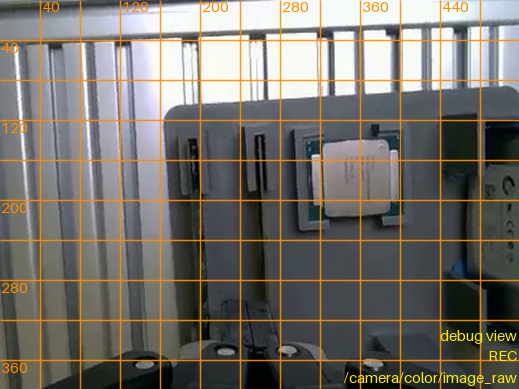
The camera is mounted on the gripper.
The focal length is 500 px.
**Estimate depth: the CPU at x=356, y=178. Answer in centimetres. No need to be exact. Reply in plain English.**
Roughly 28 cm from the viewpoint.

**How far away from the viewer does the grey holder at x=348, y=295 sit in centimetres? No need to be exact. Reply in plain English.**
Its depth is about 31 cm.

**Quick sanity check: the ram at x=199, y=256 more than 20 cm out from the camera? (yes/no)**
yes

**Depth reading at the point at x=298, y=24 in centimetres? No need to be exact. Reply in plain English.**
Somewhere near 29 cm.

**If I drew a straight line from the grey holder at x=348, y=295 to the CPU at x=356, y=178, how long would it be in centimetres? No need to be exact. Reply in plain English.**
roughly 7 cm

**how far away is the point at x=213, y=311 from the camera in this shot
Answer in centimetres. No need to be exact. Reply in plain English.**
30 cm or so.

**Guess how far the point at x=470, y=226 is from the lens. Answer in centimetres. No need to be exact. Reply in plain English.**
About 30 cm.

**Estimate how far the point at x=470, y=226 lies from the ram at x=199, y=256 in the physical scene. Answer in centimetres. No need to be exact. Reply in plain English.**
Estimated: 16 cm.

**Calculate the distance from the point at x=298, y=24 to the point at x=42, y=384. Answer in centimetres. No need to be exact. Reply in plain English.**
About 27 cm.

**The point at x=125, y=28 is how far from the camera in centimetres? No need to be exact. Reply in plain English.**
Somewhere near 28 cm.

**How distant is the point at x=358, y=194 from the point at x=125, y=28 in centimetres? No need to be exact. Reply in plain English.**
16 cm

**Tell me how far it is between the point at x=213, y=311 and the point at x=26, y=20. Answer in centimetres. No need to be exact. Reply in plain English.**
Approximately 20 cm.

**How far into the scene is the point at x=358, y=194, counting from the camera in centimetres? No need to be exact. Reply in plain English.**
Depth: 29 cm.

